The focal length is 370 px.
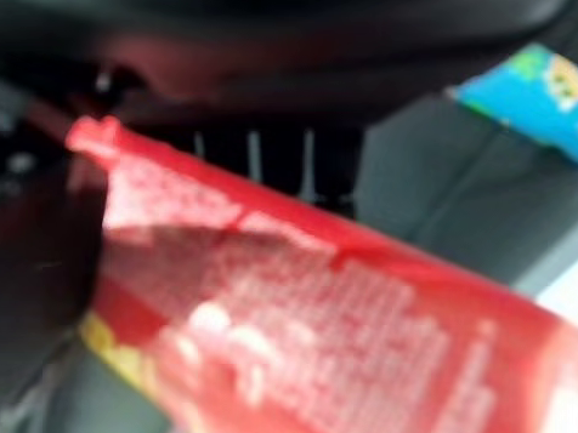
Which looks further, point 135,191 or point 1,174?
point 135,191

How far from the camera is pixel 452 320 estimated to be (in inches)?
2.94

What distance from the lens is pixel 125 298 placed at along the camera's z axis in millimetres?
89

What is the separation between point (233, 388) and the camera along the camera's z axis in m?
0.081

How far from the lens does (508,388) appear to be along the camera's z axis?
0.069 m

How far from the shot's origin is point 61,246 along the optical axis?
0.074 metres

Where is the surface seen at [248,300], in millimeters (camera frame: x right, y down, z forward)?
(-10, 19, 83)

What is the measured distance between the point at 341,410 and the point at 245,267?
0.035 m

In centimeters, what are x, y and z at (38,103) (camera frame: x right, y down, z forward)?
(-4.8, -2.1, 6.6)

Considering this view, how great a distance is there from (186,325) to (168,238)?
2.3 cm

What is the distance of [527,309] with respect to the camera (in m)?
0.076

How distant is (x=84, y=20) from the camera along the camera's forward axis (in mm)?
47

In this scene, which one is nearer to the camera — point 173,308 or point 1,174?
point 1,174

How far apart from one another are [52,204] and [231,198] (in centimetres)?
4.0

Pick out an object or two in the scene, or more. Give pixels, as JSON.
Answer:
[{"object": "red can", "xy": [347, 324]}]

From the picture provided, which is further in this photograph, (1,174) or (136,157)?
(136,157)

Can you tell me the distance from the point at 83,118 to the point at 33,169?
0.049 feet

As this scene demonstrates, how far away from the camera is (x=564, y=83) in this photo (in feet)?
0.927
